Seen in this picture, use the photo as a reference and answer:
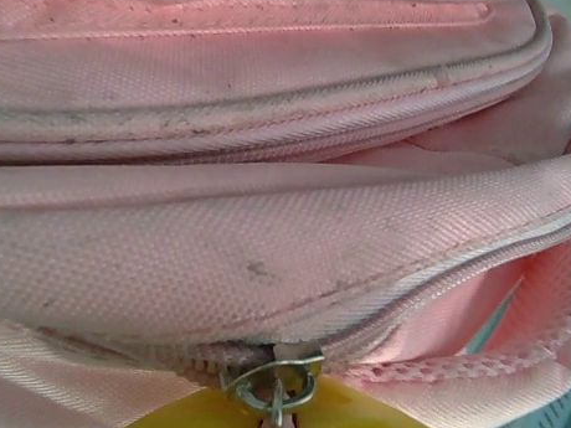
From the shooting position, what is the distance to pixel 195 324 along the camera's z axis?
0.082 m

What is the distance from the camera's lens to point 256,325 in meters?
0.084

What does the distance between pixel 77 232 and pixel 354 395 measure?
0.054 m

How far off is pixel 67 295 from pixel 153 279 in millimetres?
14

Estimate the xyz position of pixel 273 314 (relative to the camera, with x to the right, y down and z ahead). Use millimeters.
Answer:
(-2, 18, 85)

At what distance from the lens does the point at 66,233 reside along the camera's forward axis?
8.2 cm

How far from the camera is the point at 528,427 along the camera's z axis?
40.3cm

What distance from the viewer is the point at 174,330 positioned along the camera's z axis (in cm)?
8.2

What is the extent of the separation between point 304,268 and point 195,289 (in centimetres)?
2.0

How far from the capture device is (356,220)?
0.316 ft

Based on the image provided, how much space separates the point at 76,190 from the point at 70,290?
0.019 metres

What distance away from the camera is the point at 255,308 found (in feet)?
0.277

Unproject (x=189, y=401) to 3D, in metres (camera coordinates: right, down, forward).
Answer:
(-0.016, 0.030, 0.078)

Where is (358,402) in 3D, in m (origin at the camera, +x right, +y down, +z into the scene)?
(0.012, 0.030, 0.078)

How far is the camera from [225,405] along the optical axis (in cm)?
7.6

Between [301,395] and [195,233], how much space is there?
3.3cm

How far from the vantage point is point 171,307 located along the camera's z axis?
0.268 ft
